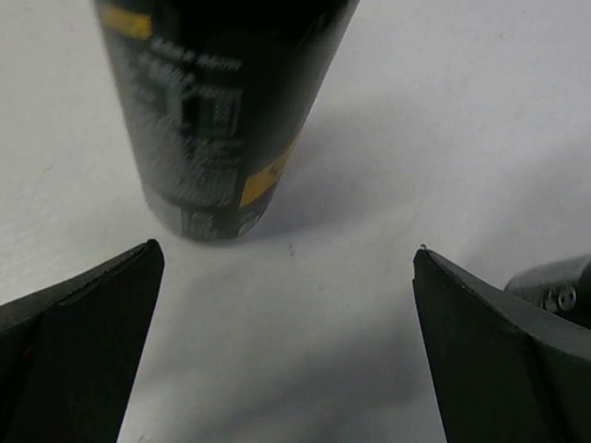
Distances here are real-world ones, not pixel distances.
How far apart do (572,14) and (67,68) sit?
0.31 metres

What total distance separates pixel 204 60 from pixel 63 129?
15.0cm

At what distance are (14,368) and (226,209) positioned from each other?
0.09 meters

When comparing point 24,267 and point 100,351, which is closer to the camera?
point 100,351

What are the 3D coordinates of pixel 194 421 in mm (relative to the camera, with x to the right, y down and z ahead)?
(-40, 79, 185)

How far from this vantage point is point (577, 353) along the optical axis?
0.221 feet

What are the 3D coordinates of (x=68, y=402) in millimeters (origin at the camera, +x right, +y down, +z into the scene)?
(-46, 37, 95)

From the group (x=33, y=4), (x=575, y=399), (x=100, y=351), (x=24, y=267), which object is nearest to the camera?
(x=575, y=399)

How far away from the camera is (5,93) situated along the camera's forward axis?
0.676 ft

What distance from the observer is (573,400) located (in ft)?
0.20

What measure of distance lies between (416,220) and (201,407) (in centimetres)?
13.0

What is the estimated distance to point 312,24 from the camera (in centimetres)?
8.3

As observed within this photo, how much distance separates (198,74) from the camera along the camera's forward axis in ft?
0.29

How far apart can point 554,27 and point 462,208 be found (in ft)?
0.50

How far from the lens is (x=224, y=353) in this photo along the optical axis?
194 millimetres

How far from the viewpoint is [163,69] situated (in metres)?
0.09

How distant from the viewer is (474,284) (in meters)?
0.11

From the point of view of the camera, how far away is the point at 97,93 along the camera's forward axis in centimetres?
21.5

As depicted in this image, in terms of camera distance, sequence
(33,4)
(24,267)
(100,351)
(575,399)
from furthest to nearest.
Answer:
(33,4), (24,267), (100,351), (575,399)

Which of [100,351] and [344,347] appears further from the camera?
[344,347]

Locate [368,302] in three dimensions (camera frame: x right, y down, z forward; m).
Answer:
(0.034, 0.037, 0.212)

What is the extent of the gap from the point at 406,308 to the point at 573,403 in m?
0.15

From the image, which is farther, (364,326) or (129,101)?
(364,326)
